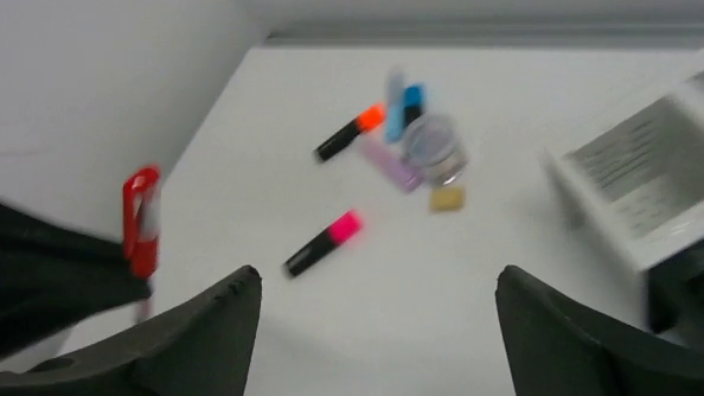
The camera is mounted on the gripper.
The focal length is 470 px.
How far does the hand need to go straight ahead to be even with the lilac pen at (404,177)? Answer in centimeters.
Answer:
around 28.7 centimeters
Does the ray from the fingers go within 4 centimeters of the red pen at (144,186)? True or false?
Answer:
false
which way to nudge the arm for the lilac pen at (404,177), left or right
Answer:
right
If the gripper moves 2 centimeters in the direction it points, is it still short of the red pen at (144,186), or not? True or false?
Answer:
true
